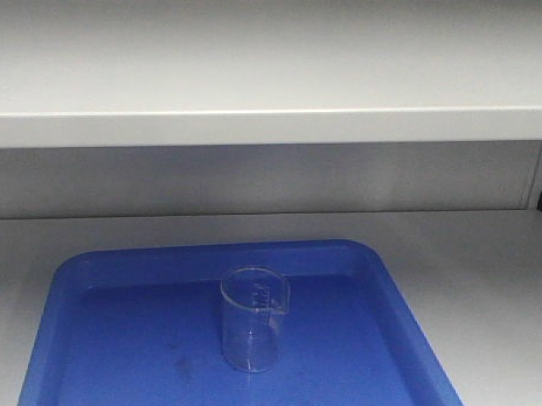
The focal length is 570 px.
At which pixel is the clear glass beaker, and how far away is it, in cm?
(251, 333), 52.6 cm
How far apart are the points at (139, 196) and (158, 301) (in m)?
0.184
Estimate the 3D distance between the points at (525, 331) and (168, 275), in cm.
35.0
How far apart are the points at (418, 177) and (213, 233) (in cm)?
27.4
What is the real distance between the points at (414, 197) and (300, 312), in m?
0.271
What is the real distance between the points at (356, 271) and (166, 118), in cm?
38.0
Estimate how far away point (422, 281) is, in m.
0.613
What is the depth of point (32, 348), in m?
0.526
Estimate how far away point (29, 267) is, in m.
0.633
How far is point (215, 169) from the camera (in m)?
0.720
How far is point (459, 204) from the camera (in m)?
0.753
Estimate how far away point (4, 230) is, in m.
0.700
